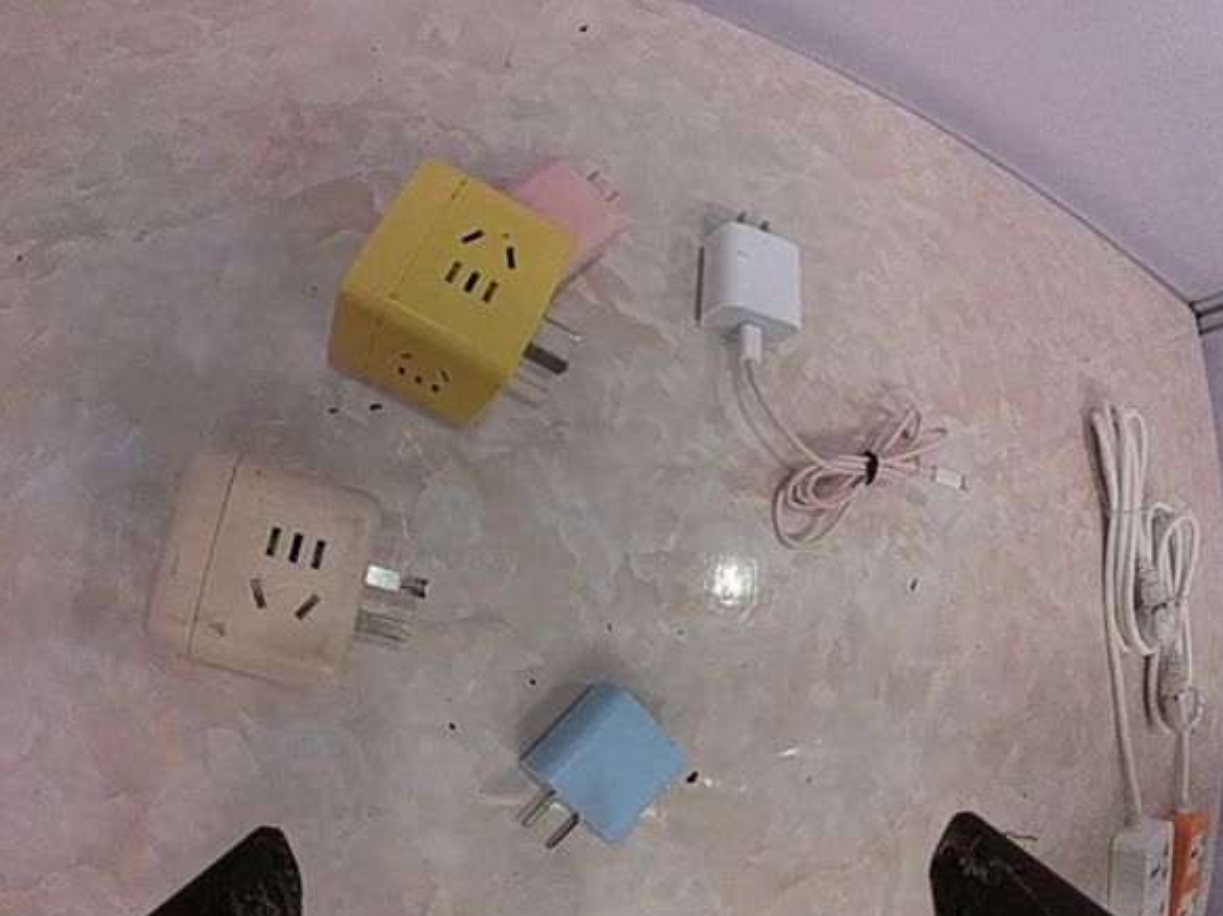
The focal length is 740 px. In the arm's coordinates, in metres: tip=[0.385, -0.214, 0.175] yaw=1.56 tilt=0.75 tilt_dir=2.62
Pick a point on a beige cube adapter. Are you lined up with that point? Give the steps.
Beige cube adapter: pixel (263, 568)
Going straight down, the gripper lands at: (414, 735)
Gap right in the image ≈ -0.050 m
Gap up in the image ≈ 0.050 m
Image right, in the arm's axes = (cos(yaw), sin(yaw)) = (cos(1.56), sin(1.56)) = (0.011, 1.000)
Image up, in the arm's axes = (-sin(yaw), cos(yaw)) = (-1.000, 0.011)
Move = gap right × image right + gap up × image up = -0.050 × (0.011, 1.000) + 0.050 × (-1.000, 0.011) = (-0.051, -0.049) m
Goal = tip + move = (0.385, -0.214) + (-0.051, -0.049) = (0.334, -0.263) m
Distance to move = √((-0.051)² + (-0.049)²) = 0.071 m
Lined up (within 0.02 m)? 0.071 ≥ 0.02, so no
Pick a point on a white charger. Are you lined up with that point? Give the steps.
White charger: pixel (749, 278)
Going straight down, the gripper lands at: (414, 735)
Gap right in the image ≈ 0.129 m
Gap up in the image ≈ 0.178 m
Image right, in the arm's axes = (cos(yaw), sin(yaw)) = (cos(1.56), sin(1.56)) = (0.011, 1.000)
Image up, in the arm's axes = (-sin(yaw), cos(yaw)) = (-1.000, 0.011)
Move = gap right × image right + gap up × image up = 0.129 × (0.011, 1.000) + 0.178 × (-1.000, 0.011) = (-0.177, 0.131) m
Goal = tip + move = (0.385, -0.214) + (-0.177, 0.131) = (0.208, -0.083) m
Distance to move = √((-0.177)² + 0.131²) = 0.220 m
Lined up (within 0.02 m)? 0.220 ≥ 0.02, so no
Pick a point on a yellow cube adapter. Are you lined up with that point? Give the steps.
Yellow cube adapter: pixel (452, 293)
Going straight down, the gripper lands at: (414, 735)
Gap right in the image ≈ -0.001 m
Gap up in the image ≈ 0.134 m
Image right, in the arm's axes = (cos(yaw), sin(yaw)) = (cos(1.56), sin(1.56)) = (0.011, 1.000)
Image up, in the arm's axes = (-sin(yaw), cos(yaw)) = (-1.000, 0.011)
Move = gap right × image right + gap up × image up = -0.001 × (0.011, 1.000) + 0.134 × (-1.000, 0.011) = (-0.134, 0.000) m
Goal = tip + move = (0.385, -0.214) + (-0.134, 0.000) = (0.251, -0.214) m
Distance to move = √((-0.134)² + 0.000²) = 0.134 m
Lined up (within 0.02 m)? 0.134 ≥ 0.02, so no
